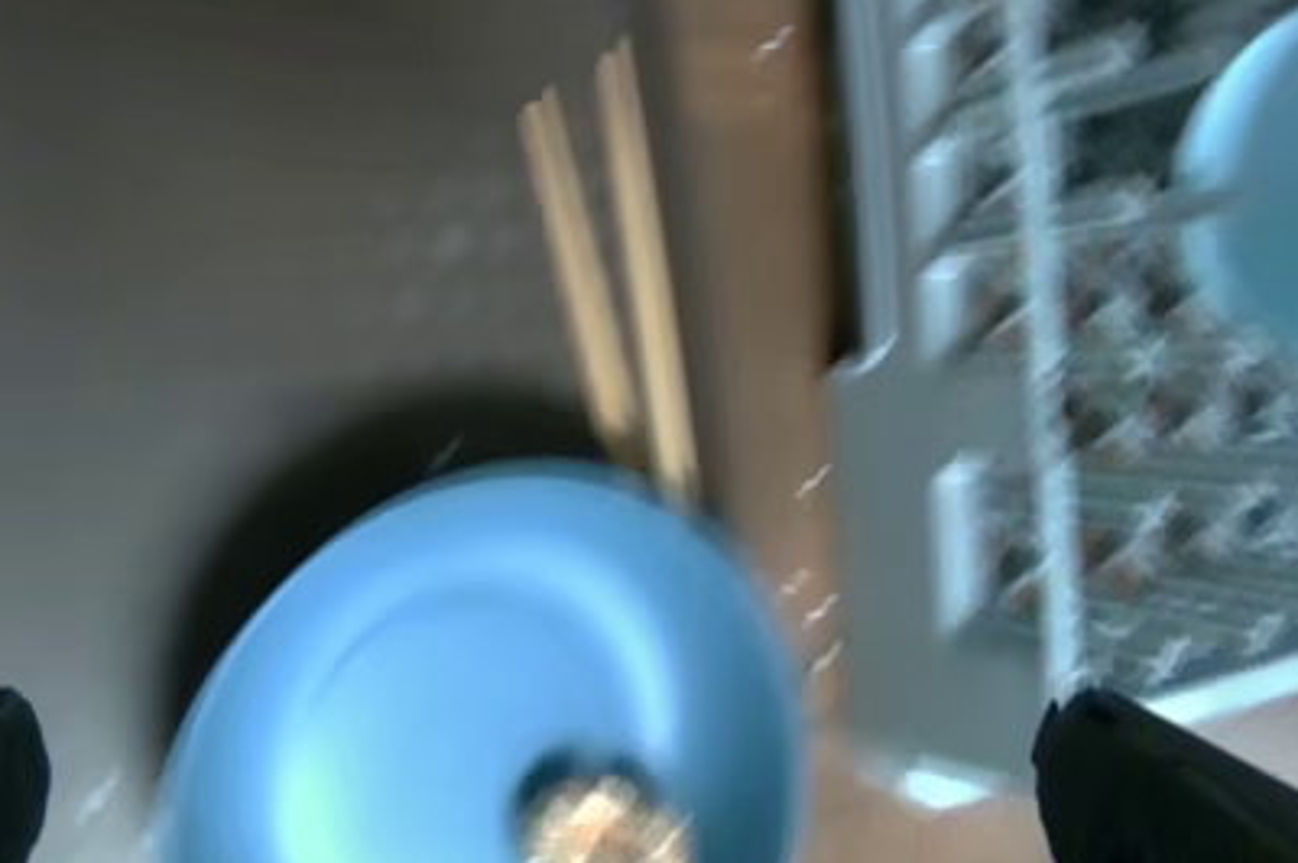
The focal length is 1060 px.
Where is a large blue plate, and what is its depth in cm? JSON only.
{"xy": [524, 631], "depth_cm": 35.6}
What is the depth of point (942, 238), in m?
0.359
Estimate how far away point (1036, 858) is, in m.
0.462
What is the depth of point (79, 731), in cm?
30.0
